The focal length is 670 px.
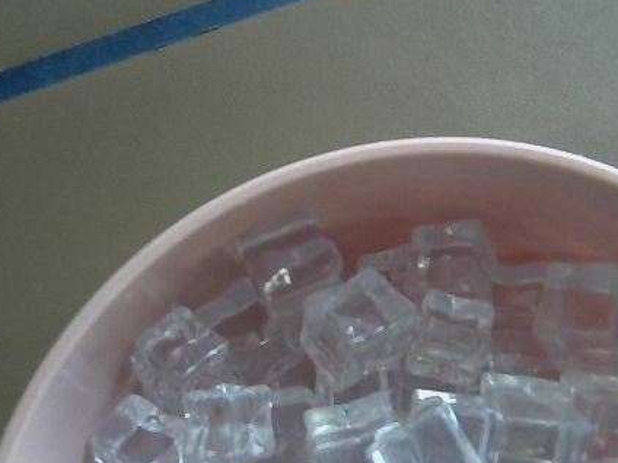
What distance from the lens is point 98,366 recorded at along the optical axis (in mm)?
158

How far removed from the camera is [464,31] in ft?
0.81

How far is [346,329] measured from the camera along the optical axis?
18.4 centimetres

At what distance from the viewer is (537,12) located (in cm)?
24.8

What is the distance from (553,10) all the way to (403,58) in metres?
0.06

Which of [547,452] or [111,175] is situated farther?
[111,175]

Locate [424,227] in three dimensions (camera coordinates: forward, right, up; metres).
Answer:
(0.198, 0.034, 0.001)

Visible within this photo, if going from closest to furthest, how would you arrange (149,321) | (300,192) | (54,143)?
(300,192) → (149,321) → (54,143)

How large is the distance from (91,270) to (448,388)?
12.7 cm

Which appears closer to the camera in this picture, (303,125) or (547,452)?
(547,452)

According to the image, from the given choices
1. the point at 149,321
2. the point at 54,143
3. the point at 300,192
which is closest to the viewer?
the point at 300,192

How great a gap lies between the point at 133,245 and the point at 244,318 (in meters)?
0.07

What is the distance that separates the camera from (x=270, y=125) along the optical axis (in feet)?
0.78

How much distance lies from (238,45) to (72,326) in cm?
13.5

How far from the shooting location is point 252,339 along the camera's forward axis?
0.19m

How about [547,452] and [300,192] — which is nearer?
[300,192]

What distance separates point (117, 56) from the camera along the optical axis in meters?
0.23

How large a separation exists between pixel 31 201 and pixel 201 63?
0.08 metres

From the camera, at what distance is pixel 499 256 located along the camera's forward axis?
7.77 inches

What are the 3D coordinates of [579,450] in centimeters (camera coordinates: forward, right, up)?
(18.3, 7.3, -5.9)

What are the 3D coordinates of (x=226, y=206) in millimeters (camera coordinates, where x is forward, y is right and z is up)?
(139, -17, 5)

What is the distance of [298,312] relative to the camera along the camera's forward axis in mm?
185

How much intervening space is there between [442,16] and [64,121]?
0.455ft
